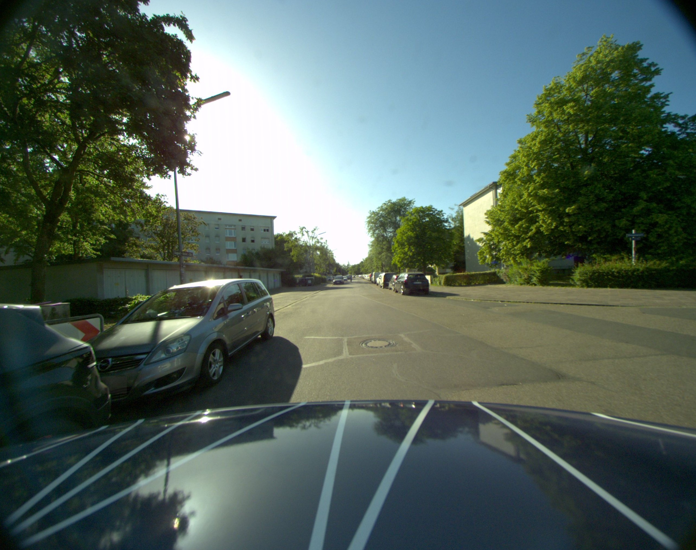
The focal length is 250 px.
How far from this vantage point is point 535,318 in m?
7.77

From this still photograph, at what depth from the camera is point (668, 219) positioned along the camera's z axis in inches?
528

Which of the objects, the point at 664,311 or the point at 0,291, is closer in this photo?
the point at 664,311

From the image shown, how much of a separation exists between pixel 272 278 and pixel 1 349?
1387 inches

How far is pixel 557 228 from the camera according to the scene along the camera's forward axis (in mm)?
17487

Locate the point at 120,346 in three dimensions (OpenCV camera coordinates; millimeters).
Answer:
(-3093, 968, 3339)

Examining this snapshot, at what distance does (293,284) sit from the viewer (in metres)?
40.4

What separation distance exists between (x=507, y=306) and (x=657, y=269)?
9685 mm

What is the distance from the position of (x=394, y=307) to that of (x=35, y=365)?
35.1 ft

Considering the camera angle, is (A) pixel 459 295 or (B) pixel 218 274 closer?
(A) pixel 459 295

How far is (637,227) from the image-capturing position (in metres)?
14.1

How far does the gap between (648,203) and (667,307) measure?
32.4ft

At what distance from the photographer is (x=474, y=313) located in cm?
913

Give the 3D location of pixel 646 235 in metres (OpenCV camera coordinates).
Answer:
(19.12, -2.55, 15.85)

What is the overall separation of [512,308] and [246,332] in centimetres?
1004

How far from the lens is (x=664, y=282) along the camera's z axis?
12910 mm

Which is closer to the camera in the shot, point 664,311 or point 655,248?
point 664,311

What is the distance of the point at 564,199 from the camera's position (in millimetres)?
17238

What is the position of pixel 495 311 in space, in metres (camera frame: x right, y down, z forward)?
(5.60, 1.41, 9.43)

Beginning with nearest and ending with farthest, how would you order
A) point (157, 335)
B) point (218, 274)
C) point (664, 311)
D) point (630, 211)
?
point (157, 335) → point (664, 311) → point (630, 211) → point (218, 274)

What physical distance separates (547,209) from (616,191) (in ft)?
11.4

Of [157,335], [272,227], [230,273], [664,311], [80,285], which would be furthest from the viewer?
[272,227]

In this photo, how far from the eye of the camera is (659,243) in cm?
1370
